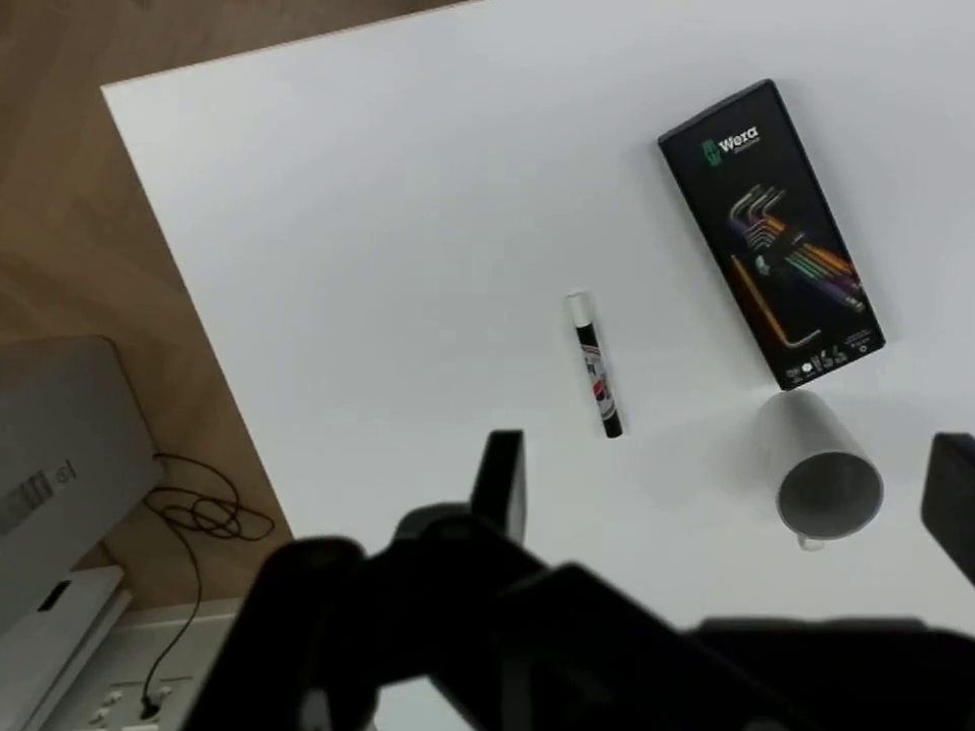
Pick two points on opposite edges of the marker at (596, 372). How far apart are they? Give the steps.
Physical span ≈ 14.7 cm
Endpoints: (574, 292), (614, 437)
Span in the image = √((614 - 574)² + (437 - 292)²) = 150 px
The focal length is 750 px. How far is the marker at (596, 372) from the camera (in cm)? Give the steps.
Depth = focal length · physical span / span in the image = 750 · 14.7 / 150 = 73.5 cm
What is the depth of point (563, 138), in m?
0.618
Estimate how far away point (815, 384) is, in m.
0.700
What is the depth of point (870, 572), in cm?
78.5
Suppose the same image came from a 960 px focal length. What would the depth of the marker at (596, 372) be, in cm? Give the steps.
Depth = focal length · physical span / span in the image = 960 · 14.7 / 150 = 94.1 cm
